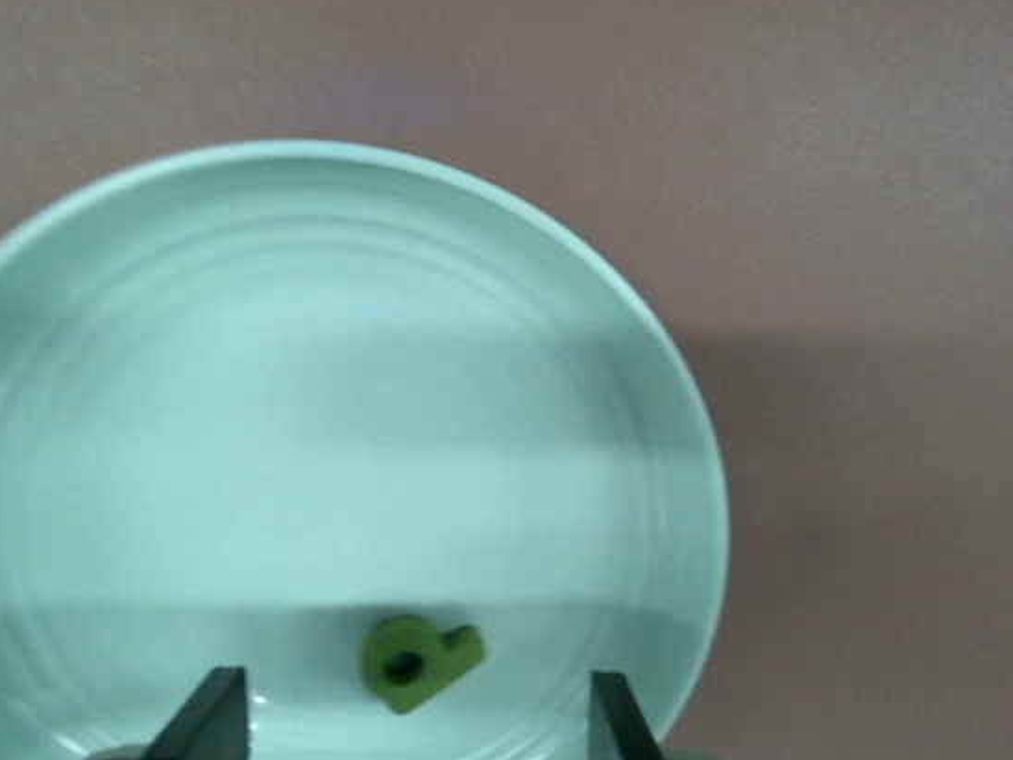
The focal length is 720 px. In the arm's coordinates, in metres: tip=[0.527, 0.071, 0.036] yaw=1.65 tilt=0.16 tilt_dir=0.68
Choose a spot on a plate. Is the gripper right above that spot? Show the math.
Plate: pixel (300, 365)
Spot straight below the gripper: (419, 630)
Gap right in the picture ≈ -0.026 m
Gap up in the picture ≈ 0.072 m
Picture right, in the arm's axes = (cos(yaw), sin(yaw)) = (cos(1.65), sin(1.65)) = (-0.079, 0.997)
Picture up, in the arm's axes = (-sin(yaw), cos(yaw)) = (-0.997, -0.079)
Move = gap right * picture right + gap up * picture up = -0.026 * (-0.079, 0.997) + 0.072 * (-0.997, -0.079) = (-0.070, -0.032) m
Target = tip + move = (0.527, 0.071) + (-0.070, -0.032) = (0.457, 0.039) m
Distance to move = sqrt((-0.070)^2 + (-0.032)^2) = 0.077 m
Lined up (within 0.02 m)? 0.077 >= 0.02, so no
